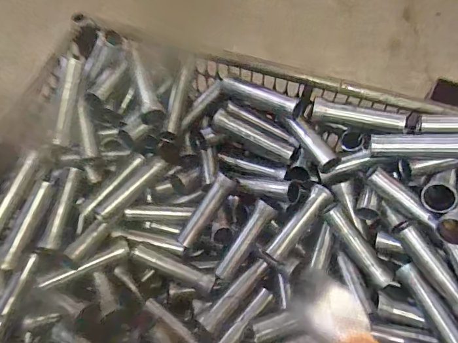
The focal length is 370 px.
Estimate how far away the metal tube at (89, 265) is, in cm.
82.0
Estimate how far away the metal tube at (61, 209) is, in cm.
82.7
